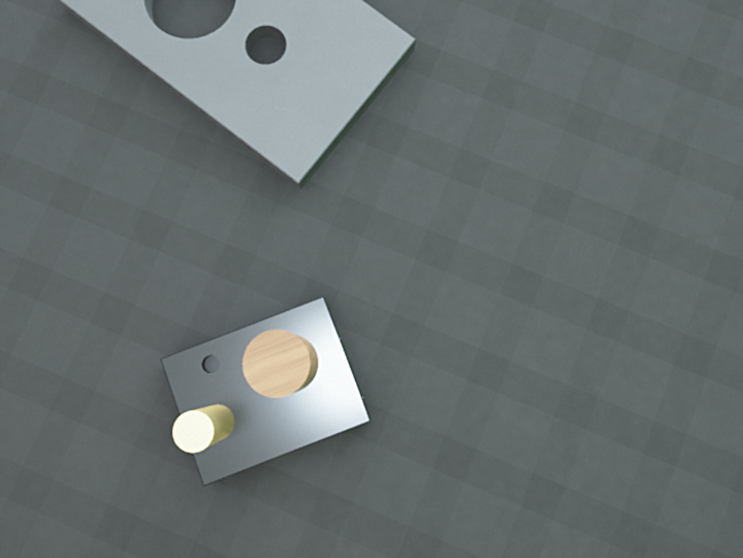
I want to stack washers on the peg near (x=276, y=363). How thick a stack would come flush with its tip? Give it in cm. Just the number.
4.0
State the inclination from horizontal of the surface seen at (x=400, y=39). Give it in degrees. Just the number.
0
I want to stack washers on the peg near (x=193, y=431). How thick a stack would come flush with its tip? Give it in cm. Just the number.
3.7
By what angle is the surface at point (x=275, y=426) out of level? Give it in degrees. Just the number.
0
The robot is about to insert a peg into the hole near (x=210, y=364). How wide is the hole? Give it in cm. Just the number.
0.8
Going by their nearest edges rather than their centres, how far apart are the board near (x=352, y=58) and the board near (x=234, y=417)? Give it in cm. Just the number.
5.1
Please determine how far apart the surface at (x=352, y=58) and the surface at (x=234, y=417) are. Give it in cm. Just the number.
16.6
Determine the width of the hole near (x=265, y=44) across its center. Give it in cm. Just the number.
1.9
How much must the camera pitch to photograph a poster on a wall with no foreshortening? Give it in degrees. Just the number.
83
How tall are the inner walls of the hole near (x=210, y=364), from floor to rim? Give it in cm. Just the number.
0.4
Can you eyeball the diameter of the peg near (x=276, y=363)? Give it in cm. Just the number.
2.5
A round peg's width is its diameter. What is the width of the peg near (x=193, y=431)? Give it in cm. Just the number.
1.5
